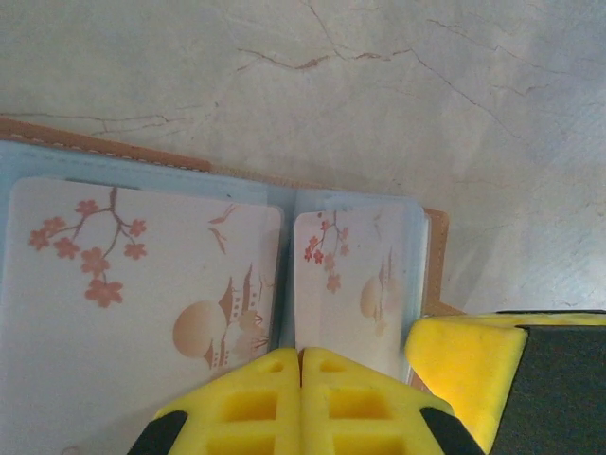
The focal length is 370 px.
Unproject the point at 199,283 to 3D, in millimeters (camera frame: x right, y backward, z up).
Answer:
(-21, -78, -12)

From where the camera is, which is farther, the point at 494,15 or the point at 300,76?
the point at 494,15

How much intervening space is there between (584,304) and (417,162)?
8.59 inches

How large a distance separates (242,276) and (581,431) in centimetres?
9.0

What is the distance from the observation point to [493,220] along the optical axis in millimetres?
176

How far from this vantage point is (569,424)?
0.091 metres

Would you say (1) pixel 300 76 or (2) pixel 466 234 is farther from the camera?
(2) pixel 466 234

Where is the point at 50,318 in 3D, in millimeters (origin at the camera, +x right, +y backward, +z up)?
(-42, -63, -15)

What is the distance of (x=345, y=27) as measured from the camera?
11.2cm

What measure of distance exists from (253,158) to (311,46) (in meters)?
0.038

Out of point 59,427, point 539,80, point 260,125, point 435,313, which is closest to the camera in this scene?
point 59,427

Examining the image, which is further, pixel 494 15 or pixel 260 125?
pixel 494 15

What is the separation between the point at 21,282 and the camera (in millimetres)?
60

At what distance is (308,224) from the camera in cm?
9.2

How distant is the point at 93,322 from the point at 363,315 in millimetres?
72

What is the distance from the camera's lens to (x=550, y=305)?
22.6cm

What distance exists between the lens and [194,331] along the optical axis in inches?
3.09

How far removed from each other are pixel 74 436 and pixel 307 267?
0.057 m

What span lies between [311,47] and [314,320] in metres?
0.076

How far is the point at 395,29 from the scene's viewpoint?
0.125 meters

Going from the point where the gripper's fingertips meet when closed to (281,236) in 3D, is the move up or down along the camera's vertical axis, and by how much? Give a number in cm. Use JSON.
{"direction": "up", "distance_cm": 3.3}

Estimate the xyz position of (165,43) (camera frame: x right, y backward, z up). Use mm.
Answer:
(-30, -83, 42)

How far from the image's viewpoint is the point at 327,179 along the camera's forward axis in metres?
0.114

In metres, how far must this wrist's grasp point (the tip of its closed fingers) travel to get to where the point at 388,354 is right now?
0.043

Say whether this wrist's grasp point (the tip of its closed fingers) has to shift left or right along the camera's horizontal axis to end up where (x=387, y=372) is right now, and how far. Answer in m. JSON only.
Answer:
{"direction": "right", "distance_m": 0.029}

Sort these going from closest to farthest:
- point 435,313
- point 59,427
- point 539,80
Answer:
point 59,427 → point 435,313 → point 539,80

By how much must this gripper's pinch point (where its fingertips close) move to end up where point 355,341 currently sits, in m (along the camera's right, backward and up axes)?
(0.016, -0.016, 0.002)
